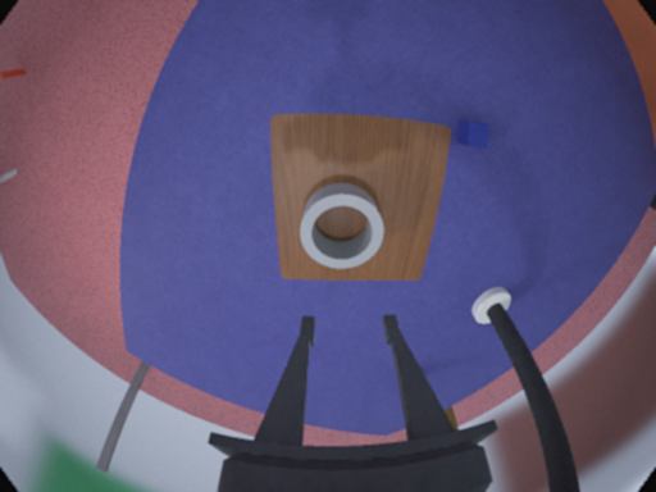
the depth at the cube at 473,133?
=> 245 mm
dist the cube at 473,133 to the surface at 595,253?
=> 568 mm
What margin of depth does the surface at 440,26 have over the surface at 213,442?
=> 132 mm
So how far is the surface at 323,55 from the surface at 132,178?
=> 346 mm
what depth is the surface at 90,297 at
=> 1609 mm
Am I right that the surface at 323,55 is closer to the camera than the surface at 132,178, or not? Return a boolean.
=> true
